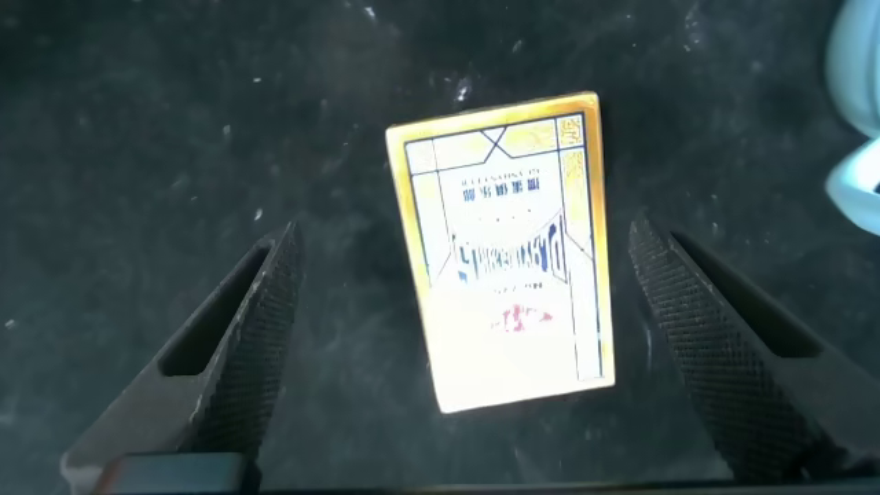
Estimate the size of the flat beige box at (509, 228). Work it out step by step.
Actual span ≈ 9.7 cm
Edges: (490, 109), (538, 398)
Span in pixels = √((538 - 490)² + (398 - 109)²) = 293 px
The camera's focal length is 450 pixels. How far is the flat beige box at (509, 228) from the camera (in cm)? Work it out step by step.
Depth = focal length · actual span / span in pixels = 450 · 9.7 / 293 = 14.9 cm
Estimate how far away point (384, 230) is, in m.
0.154
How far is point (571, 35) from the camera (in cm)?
13.8
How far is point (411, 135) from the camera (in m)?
0.129
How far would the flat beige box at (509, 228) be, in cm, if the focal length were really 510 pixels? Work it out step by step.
Depth = focal length · actual span / span in pixels = 510 · 9.7 / 293 = 16.9 cm
